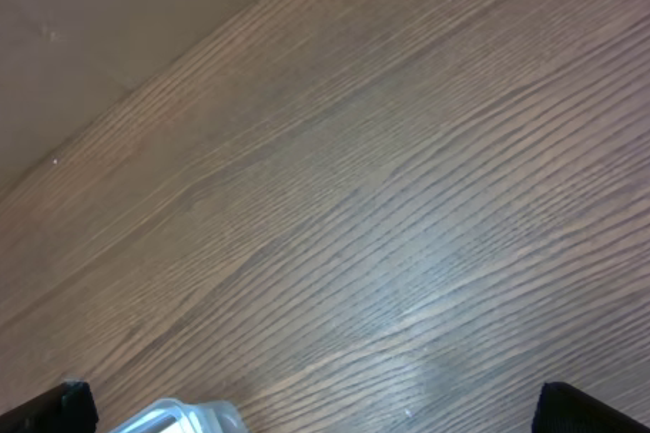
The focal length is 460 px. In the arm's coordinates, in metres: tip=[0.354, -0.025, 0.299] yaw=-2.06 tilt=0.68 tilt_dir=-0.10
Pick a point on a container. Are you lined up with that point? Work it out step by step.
Container: pixel (218, 426)
Where the gripper would land if it went straight down: (419, 350)
Offset right in the picture ≈ -0.166 m
Offset up in the picture ≈ -0.065 m
Picture right, in the arm's axes = (cos(yaw), sin(yaw)) = (cos(-2.06), sin(-2.06)) = (-0.470, -0.883)
Picture up, in the arm's axes = (-sin(yaw), cos(yaw)) = (0.883, -0.470)
Move = offset right * picture right + offset up * picture up = -0.166 * (-0.470, -0.883) + (-0.065) * (0.883, -0.470) = (0.021, 0.177) m
New position = tip + move = (0.354, -0.025) + (0.021, 0.177) = (0.375, 0.152) m
Length of the move = sqrt(0.021^2 + 0.177^2) = 0.178 m
Lined up (within 0.02 m)? 0.178 >= 0.02, so no
